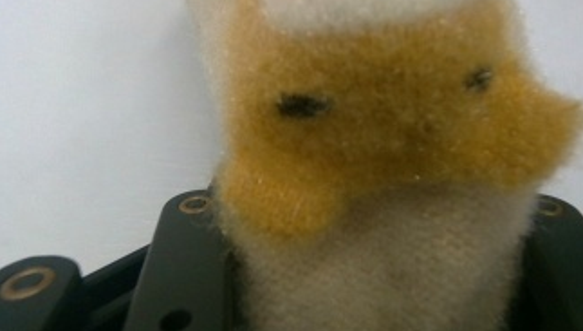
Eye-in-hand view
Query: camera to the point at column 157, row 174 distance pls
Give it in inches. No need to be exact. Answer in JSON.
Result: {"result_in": 5}
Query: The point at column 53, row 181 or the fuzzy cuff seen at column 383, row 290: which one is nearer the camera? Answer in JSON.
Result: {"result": "fuzzy cuff seen at column 383, row 290"}
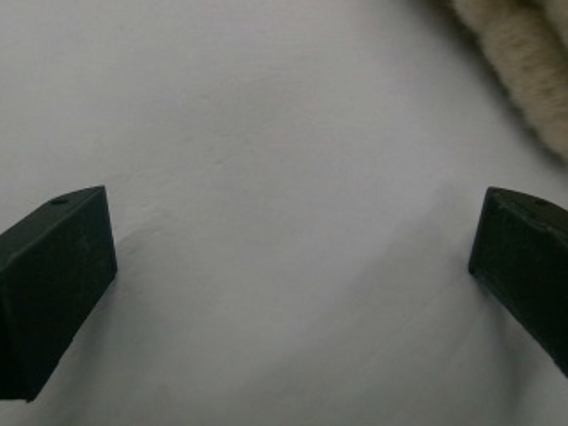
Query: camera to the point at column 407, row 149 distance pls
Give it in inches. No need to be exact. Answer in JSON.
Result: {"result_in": 5}
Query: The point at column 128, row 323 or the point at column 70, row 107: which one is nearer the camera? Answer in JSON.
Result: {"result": "point at column 128, row 323"}
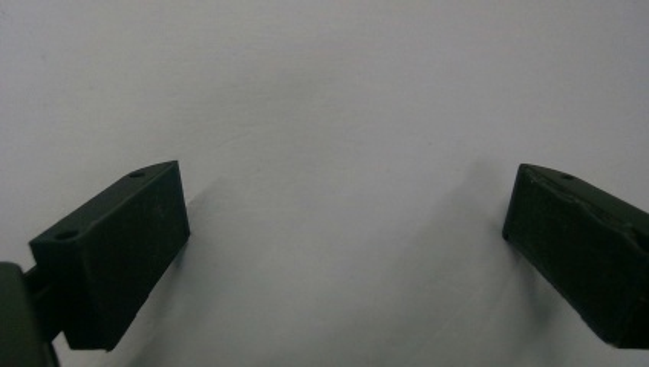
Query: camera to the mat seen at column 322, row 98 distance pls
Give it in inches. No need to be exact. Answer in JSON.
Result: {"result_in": 5}
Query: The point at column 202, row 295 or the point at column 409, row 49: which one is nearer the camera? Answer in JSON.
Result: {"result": "point at column 202, row 295"}
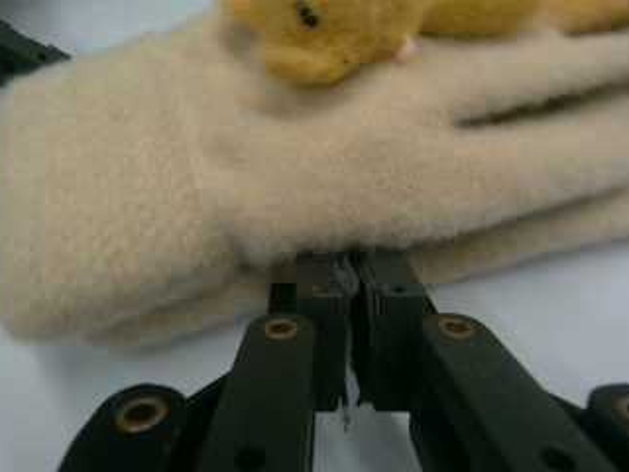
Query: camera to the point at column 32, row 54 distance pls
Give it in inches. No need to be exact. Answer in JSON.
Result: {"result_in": 5}
